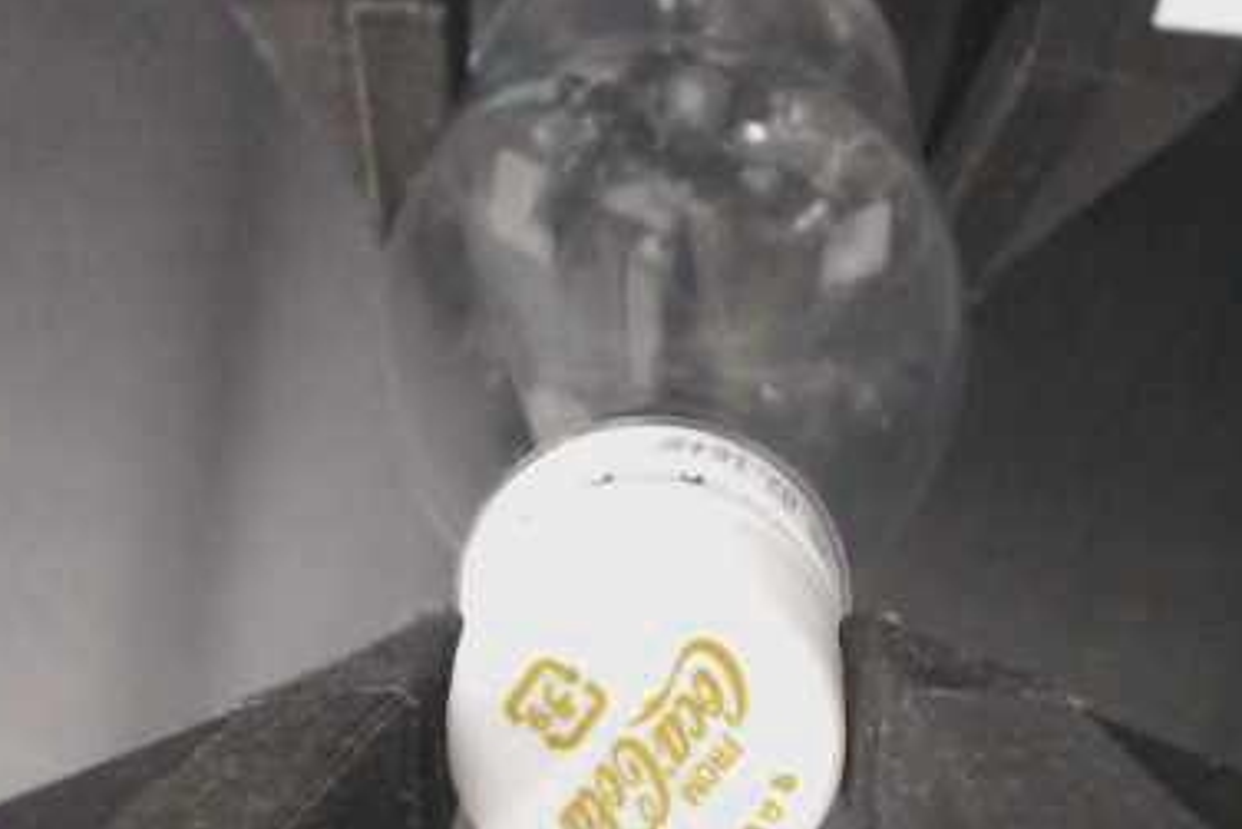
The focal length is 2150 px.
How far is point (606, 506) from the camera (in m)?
0.15
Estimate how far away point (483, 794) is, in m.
0.16
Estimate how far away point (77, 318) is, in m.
0.36
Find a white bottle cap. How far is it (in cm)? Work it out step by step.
Pixel: (655, 582)
Endpoints: (458, 662), (841, 671)
Size in the image = √((841 − 458)² + (671 − 662)²) = 383 px
Actual size ≈ 2.7 cm
Distance = focal length × actual size / size in the image = 2150 × 2.7 / 383 = 15.2 cm
